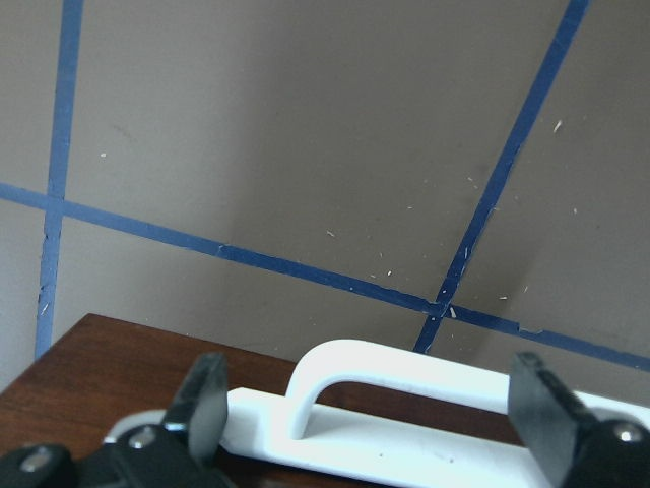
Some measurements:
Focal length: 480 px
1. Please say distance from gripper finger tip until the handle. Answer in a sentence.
Distance from the claw tips to the handle is estimated at 0.011 metres.
